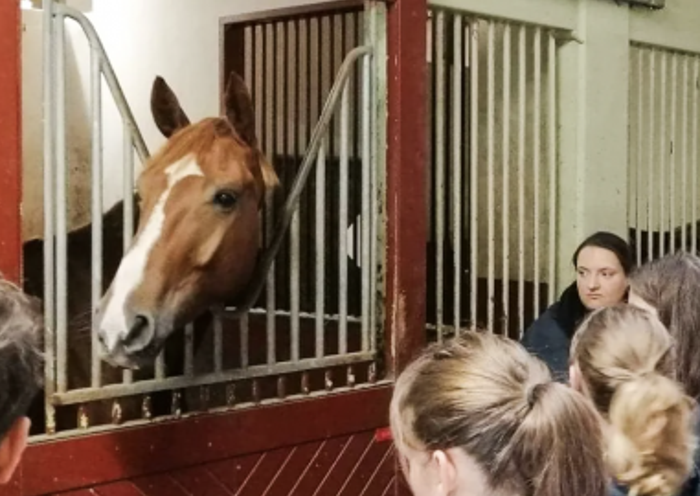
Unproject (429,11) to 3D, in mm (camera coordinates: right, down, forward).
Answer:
(213, -629, 3005)

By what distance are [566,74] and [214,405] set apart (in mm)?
1546

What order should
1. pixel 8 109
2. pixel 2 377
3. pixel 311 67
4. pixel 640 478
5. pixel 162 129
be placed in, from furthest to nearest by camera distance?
pixel 311 67 → pixel 162 129 → pixel 8 109 → pixel 640 478 → pixel 2 377

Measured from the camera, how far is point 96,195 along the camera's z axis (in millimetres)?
2381

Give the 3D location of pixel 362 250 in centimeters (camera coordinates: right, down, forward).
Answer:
(4, 1, 285)

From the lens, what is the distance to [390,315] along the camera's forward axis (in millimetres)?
2849

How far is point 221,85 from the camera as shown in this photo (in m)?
3.11

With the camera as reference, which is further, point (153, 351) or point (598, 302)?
point (598, 302)

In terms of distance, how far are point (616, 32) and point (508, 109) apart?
22.8 inches

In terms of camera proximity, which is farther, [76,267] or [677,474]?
[76,267]

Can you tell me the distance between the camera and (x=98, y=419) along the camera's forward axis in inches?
96.2

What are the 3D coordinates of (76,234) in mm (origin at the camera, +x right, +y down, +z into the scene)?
(-650, -31, 2796)

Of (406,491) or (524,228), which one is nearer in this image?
(406,491)

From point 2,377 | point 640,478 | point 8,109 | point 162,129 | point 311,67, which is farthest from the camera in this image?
point 311,67

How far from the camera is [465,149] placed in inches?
148

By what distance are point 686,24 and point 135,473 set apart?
2532 millimetres

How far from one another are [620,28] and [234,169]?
1579 millimetres

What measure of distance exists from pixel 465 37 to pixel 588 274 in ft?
2.81

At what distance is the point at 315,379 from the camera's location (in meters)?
2.80

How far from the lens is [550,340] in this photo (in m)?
3.23

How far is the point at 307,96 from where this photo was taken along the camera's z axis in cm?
325

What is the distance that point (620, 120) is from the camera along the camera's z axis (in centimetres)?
355

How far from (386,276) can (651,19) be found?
59.3 inches
